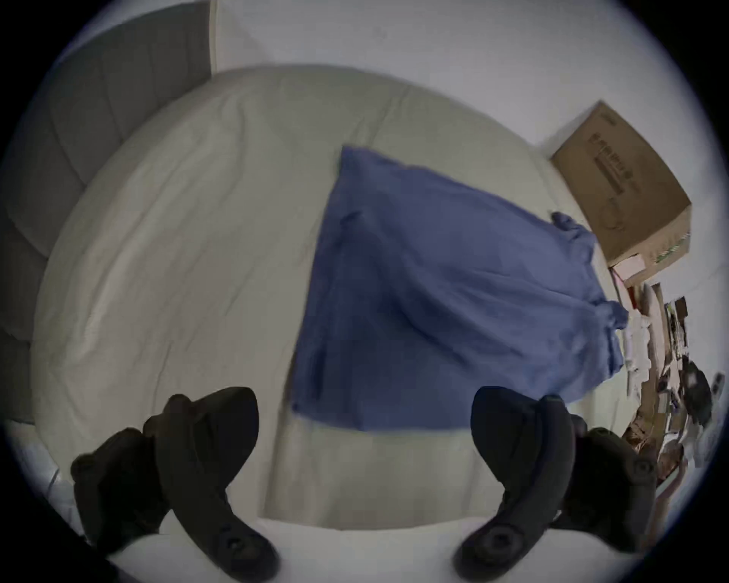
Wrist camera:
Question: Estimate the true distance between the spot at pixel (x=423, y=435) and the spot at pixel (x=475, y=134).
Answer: 579 millimeters.

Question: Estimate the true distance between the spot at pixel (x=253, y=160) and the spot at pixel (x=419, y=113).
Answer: 360 millimeters.

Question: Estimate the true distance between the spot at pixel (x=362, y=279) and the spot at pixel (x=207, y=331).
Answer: 129 millimeters.

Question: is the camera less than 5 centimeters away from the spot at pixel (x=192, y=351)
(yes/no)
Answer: No.

